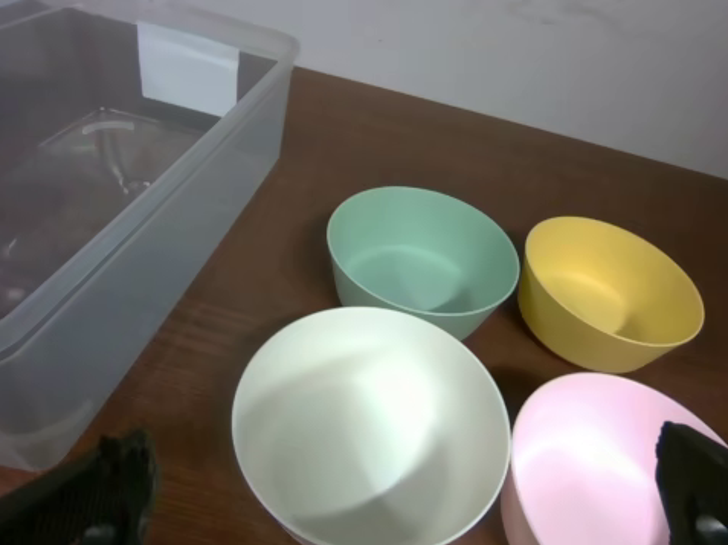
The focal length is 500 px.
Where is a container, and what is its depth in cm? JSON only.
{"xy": [99, 106], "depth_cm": 41.7}
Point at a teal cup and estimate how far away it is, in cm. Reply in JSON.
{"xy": [425, 258], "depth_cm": 36.4}
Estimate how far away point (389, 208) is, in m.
0.347
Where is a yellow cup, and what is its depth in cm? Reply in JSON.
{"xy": [611, 307], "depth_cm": 37.0}
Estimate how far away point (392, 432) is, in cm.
25.7
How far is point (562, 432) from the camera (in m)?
0.268
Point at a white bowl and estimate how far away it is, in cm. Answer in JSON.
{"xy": [371, 425], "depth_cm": 25.8}
